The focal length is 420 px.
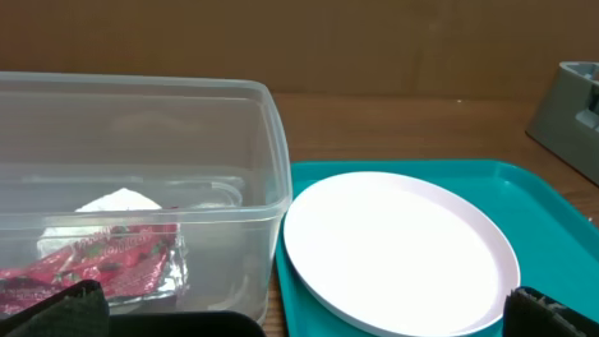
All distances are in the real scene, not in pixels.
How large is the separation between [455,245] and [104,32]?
498 millimetres

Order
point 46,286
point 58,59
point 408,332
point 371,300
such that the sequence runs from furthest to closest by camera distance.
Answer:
point 58,59
point 371,300
point 408,332
point 46,286

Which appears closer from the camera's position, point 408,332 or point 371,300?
point 408,332

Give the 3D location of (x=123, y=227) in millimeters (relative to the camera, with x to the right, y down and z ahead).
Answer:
(-88, 30, 209)

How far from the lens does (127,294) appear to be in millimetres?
236

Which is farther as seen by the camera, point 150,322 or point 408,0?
point 408,0

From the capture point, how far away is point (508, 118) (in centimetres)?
62.7

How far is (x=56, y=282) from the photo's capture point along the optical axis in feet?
0.748

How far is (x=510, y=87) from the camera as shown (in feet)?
2.202

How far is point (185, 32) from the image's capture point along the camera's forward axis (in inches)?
21.87

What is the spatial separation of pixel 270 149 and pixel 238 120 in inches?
3.98

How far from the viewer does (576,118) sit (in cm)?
50.7

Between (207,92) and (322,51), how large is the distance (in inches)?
11.15

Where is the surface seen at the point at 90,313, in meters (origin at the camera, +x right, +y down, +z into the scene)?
(-0.045, 0.031, 0.089)

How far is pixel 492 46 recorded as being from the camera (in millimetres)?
626

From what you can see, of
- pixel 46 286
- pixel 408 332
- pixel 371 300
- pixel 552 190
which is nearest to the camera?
pixel 46 286

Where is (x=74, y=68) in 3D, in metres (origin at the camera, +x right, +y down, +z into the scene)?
(-0.306, -0.137, 0.564)

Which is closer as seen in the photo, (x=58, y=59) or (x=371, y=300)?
(x=371, y=300)

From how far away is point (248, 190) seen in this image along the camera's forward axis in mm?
390

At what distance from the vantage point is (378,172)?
40.4 cm

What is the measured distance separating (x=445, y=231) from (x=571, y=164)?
0.889 ft

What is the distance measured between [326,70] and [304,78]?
34 millimetres

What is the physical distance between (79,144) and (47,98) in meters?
0.048
